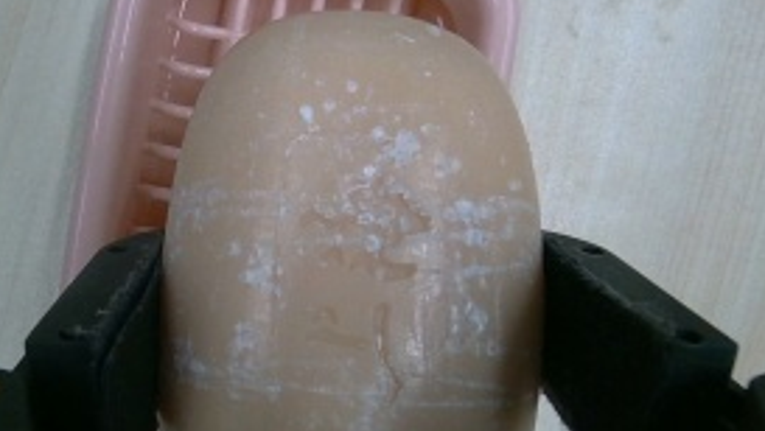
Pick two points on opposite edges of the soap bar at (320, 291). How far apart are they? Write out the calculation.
Physical size ≈ 5.1 cm
Endpoints: (163, 291), (539, 291)
Apparent size = 539 - 163 = 376 px
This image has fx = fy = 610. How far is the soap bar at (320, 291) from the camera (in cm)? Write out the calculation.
Distance = focal length · physical size / apparent size = 610 · 5.1 / 376 = 8.3 cm
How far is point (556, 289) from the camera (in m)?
0.087
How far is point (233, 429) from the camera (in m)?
0.075
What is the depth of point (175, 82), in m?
0.144
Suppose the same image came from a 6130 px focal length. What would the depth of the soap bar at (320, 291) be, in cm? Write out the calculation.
Distance = focal length · physical size / apparent size = 6130 · 5.1 / 376 = 83.1 cm
